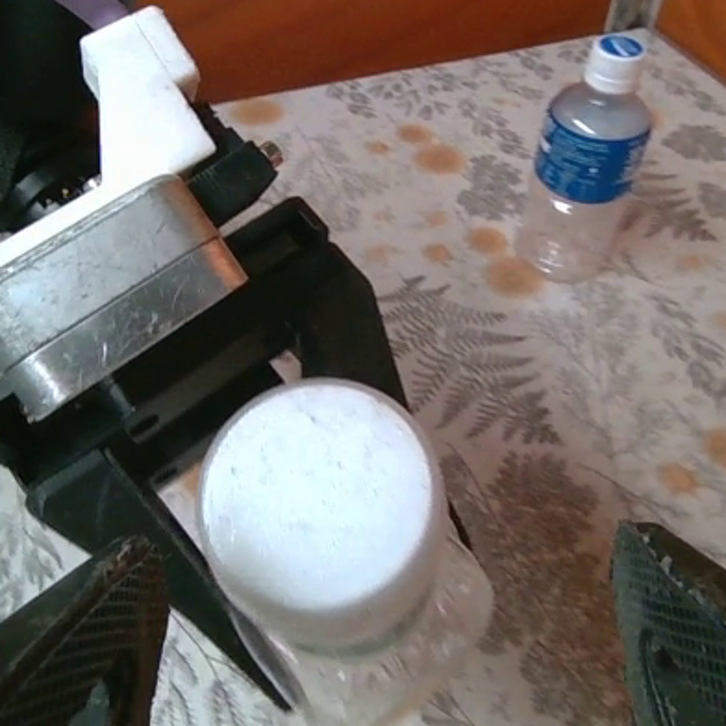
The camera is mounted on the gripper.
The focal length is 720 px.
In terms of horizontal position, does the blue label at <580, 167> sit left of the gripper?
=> No
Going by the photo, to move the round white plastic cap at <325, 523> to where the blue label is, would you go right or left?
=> Right
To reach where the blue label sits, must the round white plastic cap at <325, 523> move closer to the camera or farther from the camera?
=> Farther
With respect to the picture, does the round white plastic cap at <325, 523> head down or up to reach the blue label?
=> Up
